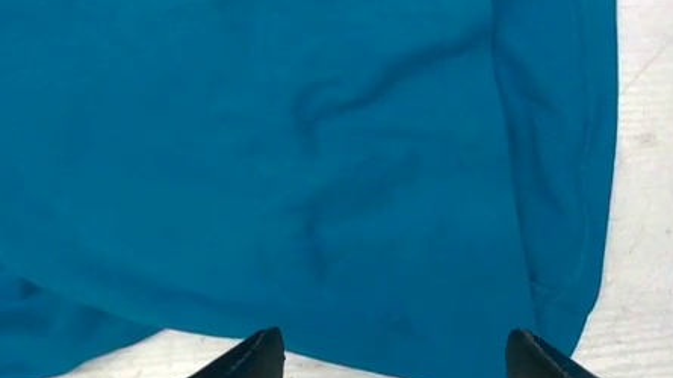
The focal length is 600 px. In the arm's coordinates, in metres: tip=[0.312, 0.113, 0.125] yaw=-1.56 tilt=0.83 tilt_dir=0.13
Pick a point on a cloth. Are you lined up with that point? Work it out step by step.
Cloth: pixel (321, 120)
Spot straight below the gripper: (427, 300)
Gap right in the image ≈ -0.045 m
Gap up in the image ≈ 0.076 m
Image right, in the arm's axes = (cos(yaw), sin(yaw)) = (cos(-1.56), sin(-1.56)) = (0.011, -1.000)
Image up, in the arm's axes = (-sin(yaw), cos(yaw)) = (1.000, 0.011)
Move = gap right · image right + gap up · image up = -0.045 · (0.011, -1.000) + 0.076 · (1.000, 0.011) = (0.076, 0.046) m
New position = tip + move = (0.312, 0.113) + (0.076, 0.046) = (0.388, 0.159) m
Distance to move = √(0.076² + 0.046²) = 0.089 m
Lined up (within 0.02 m)? 0.089 ≥ 0.02, so no
